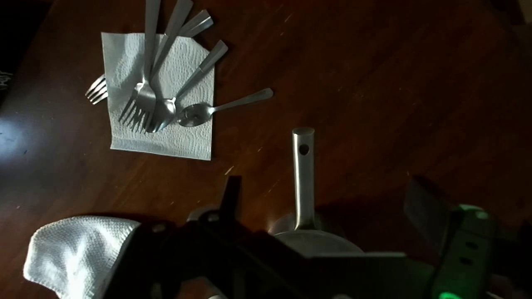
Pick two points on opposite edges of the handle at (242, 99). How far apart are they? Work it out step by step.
True size ≈ 7.4 cm
Opposite edges: (221, 105), (273, 92)
Size in pixels = √((273 − 221)² + (105 − 92)²) = 54 px
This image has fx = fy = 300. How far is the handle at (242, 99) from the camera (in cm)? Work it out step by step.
Distance from the camera = focal length × true size / size in pixels = 300 × 7.4 / 54 = 41.1 cm
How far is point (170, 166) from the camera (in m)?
0.466
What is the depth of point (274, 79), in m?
0.407
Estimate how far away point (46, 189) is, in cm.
49.5
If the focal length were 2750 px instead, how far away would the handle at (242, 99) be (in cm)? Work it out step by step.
Distance from the camera = focal length × true size / size in pixels = 2750 × 7.4 / 54 = 376.9 cm
